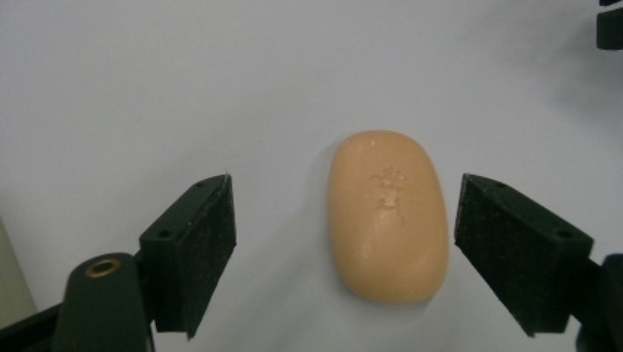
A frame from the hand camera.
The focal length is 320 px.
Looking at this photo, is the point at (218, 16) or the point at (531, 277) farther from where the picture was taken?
point at (218, 16)

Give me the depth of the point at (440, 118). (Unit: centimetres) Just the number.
20.9

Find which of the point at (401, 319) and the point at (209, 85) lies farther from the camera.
point at (209, 85)

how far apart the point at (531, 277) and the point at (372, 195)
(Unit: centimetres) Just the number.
8.6

